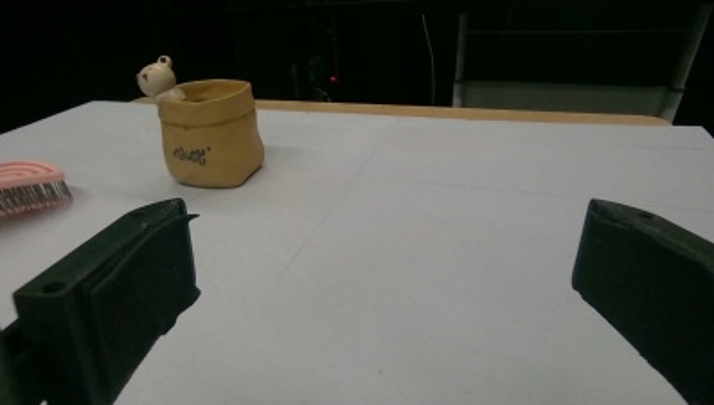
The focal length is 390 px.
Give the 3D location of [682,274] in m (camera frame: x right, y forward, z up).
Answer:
(0.055, 0.067, -0.012)

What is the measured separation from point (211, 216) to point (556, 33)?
5.277 ft

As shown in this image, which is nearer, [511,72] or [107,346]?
[107,346]

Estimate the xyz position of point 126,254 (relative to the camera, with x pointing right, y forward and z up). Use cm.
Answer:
(-4.0, 6.7, -0.9)

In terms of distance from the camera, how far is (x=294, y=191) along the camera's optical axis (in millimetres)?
318

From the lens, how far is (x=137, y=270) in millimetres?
69

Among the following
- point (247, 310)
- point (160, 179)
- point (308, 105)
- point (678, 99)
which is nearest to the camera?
point (247, 310)

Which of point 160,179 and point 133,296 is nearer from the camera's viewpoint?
point 133,296

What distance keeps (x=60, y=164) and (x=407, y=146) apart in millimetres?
362

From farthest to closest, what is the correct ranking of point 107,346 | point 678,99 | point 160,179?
point 678,99, point 160,179, point 107,346

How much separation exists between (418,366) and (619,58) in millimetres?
1678

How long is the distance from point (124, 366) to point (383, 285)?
16.4 centimetres

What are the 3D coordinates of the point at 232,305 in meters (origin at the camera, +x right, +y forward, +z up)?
(-0.069, 0.215, -0.057)

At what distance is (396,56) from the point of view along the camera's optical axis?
1.674 meters

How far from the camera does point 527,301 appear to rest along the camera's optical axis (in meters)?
0.203

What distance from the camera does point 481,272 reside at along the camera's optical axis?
0.223m

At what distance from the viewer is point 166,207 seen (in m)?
0.082

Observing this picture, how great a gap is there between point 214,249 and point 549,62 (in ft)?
5.382

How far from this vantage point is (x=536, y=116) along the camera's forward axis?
0.479 m

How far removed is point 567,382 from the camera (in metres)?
0.164

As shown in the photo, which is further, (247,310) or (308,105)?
(308,105)

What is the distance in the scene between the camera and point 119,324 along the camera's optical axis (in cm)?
6.5

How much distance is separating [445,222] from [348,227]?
66 mm
